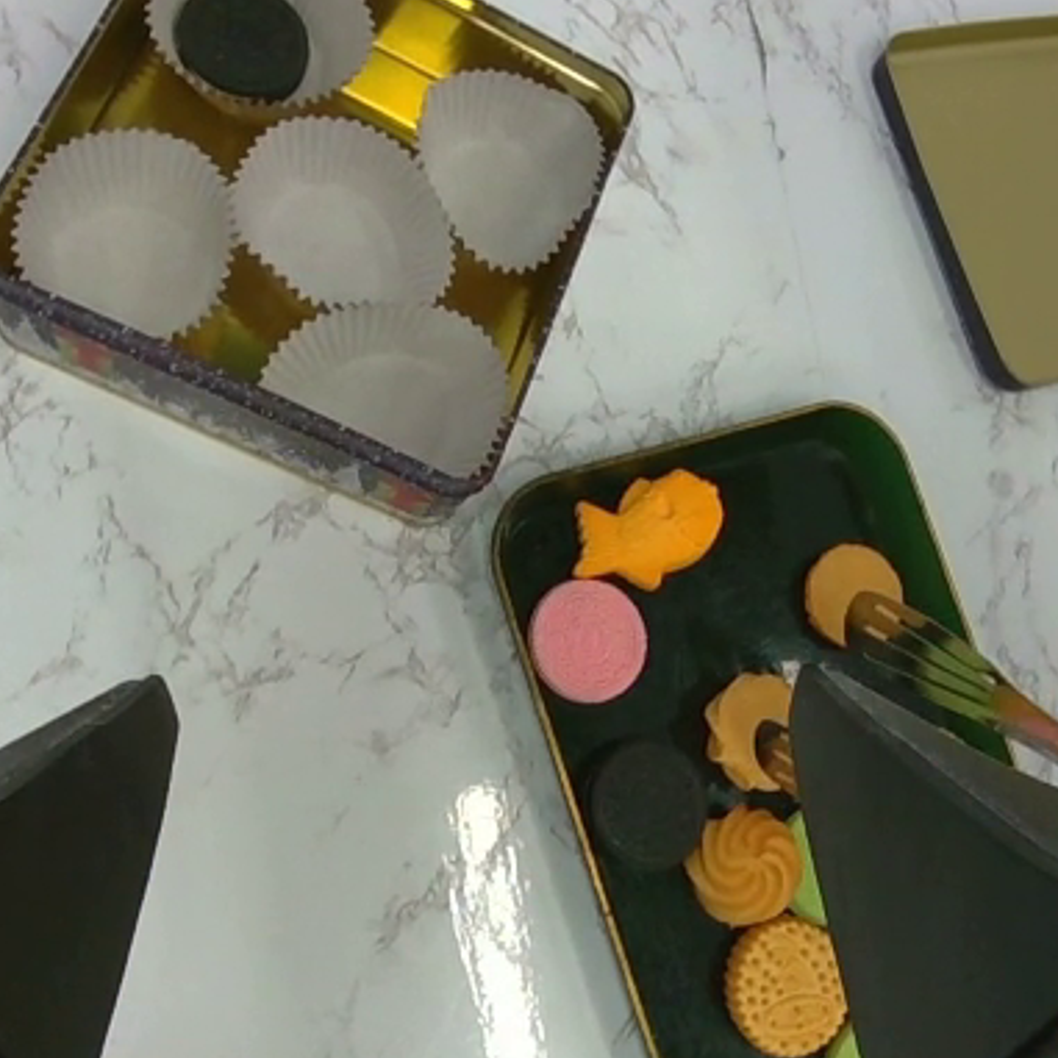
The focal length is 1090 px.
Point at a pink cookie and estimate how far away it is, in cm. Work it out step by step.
Location: (587, 631)
Edge pixels: (587, 581), (587, 703)
Apparent span = 703 - 581 = 122 px
True span ~ 4.4 cm
Depth = focal length * true span / apparent span = 1090 * 4.4 / 122 = 39.3 cm
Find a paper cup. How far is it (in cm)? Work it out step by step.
Location: (512, 145)
Edge pixels: (469, 72), (560, 243)
Apparent span = sqrt((560 - 469)**2 + (243 - 72)**2) = 194 px
True span ~ 7.3 cm
Depth = focal length * true span / apparent span = 1090 * 7.3 / 194 = 41.0 cm
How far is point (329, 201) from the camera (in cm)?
38.3
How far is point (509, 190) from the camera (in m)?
0.397
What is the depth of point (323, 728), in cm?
36.7
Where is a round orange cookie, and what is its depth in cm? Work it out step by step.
Location: (784, 978)
Edge pixels: (766, 924), (799, 1056)
Apparent span = sqrt((799 - 766)**2 + (1056 - 924)**2) = 136 px
True span ~ 4.7 cm
Depth = focal length * true span / apparent span = 1090 * 4.7 / 136 = 37.7 cm
